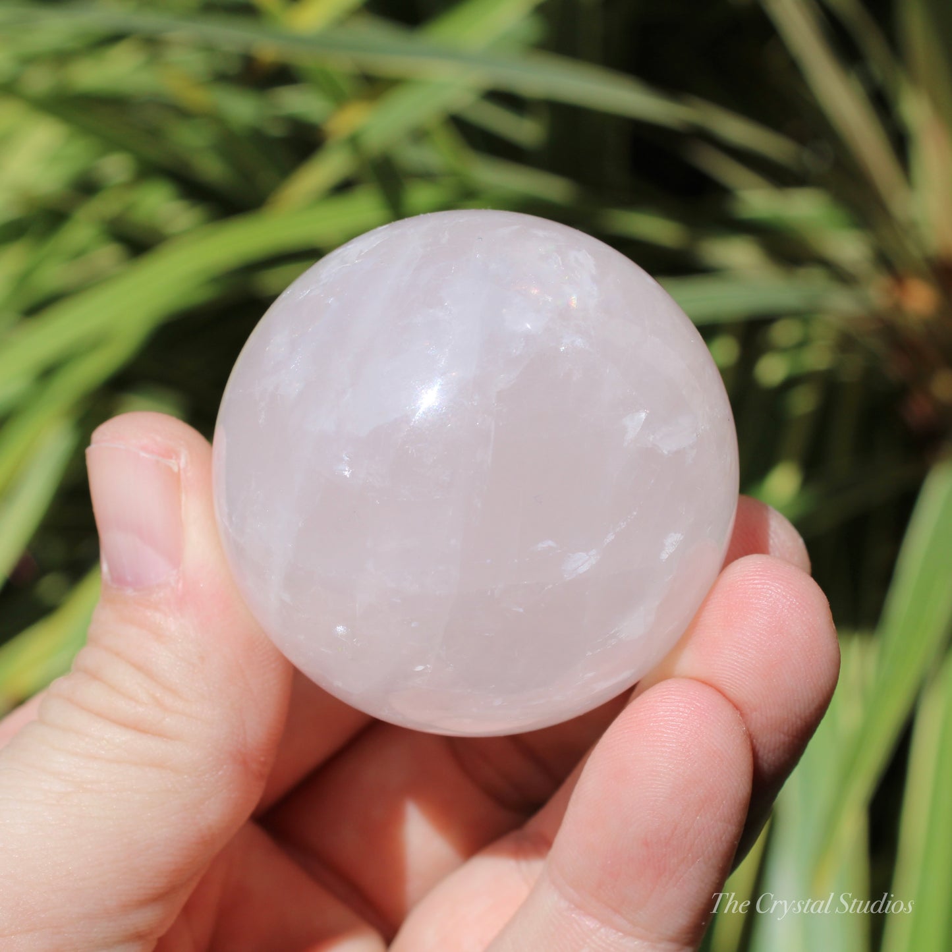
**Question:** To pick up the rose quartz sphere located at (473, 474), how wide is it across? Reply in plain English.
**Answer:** A grasp on the rose quartz sphere located at (473, 474) requires a jaw opening of about 5.5 cm.

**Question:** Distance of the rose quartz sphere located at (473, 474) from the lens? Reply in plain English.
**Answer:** By my estimate, the rose quartz sphere located at (473, 474) is 14.5 cm from the camera.

